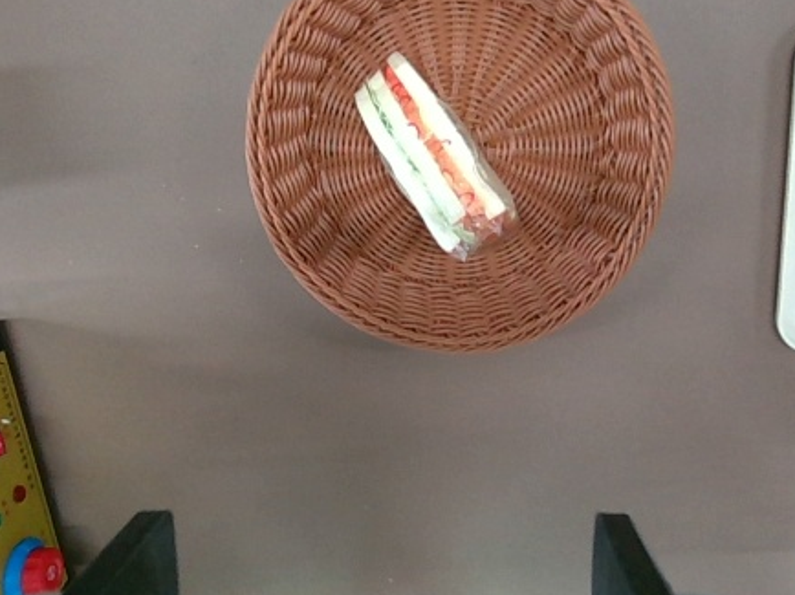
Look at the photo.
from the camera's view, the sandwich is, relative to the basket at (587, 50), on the left.
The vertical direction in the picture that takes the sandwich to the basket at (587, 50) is up.
